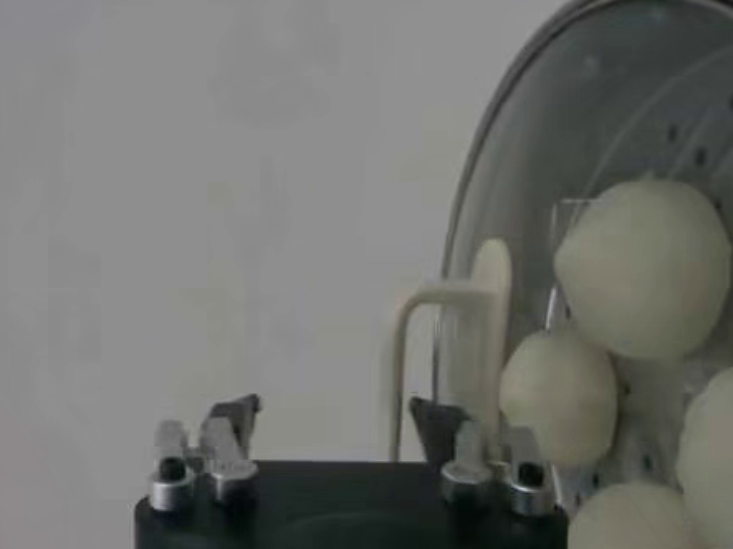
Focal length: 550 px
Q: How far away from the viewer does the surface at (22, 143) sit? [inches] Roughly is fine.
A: It's roughly 20 in from the lens.
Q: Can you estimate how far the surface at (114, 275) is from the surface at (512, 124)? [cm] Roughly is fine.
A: About 40 cm, straight-line.
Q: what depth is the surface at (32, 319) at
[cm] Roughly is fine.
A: 50 cm or so.
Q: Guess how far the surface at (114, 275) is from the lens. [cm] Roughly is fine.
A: Its depth is about 51 cm.
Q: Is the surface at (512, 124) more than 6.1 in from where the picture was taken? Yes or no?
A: yes
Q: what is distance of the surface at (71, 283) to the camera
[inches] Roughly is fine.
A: Looks like 20 in.
